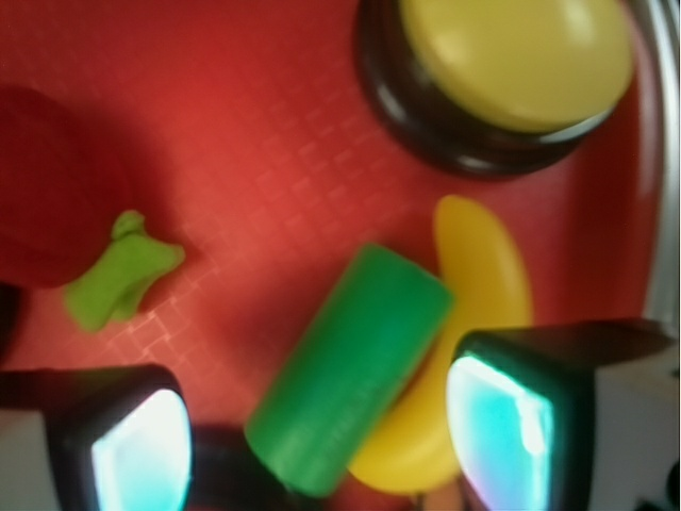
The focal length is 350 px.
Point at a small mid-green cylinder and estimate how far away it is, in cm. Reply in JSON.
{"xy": [349, 367], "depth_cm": 8.6}
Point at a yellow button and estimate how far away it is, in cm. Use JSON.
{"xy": [516, 59], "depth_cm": 8.2}
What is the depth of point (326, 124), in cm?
11.1
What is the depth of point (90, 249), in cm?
8.6
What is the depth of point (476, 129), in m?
0.094
